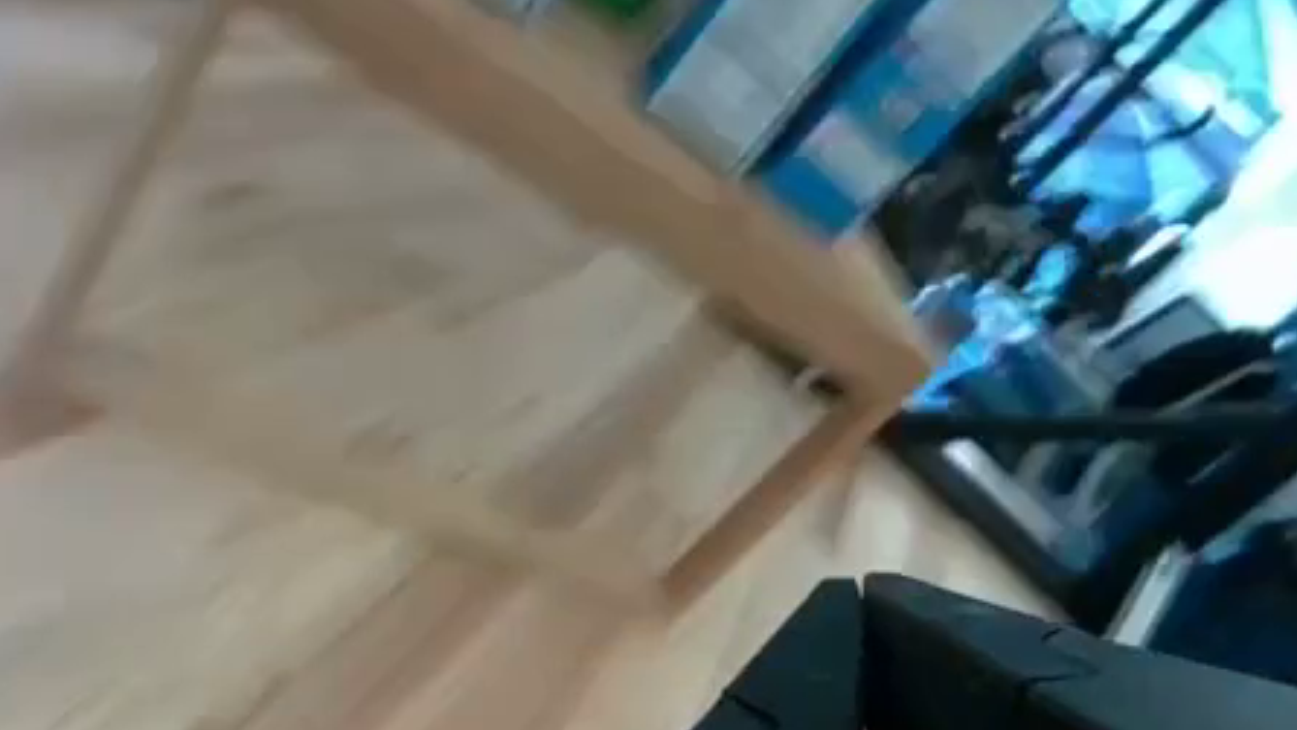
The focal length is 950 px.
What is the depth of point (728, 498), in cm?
54.6
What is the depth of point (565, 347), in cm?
55.1
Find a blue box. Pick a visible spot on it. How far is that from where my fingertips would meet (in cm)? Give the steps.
Where the fingertips would meet: pixel (857, 622), depth: about 11.0 cm
Blue box: pixel (946, 45), depth: about 31.3 cm
Ahead = object depth - fingertip depth = 31.3 - 11.0 = 20.3 cm
Right of the fingertips: about 4.9 cm
Down from the fingertips: about -15.7 cm
Straight-line distance = sqrt(ahead^2 + right^2 + down^2) = sqrt(20.3^2 + 4.9^2 + (-15.7)^2) = 26.1 cm
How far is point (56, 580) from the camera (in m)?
0.25
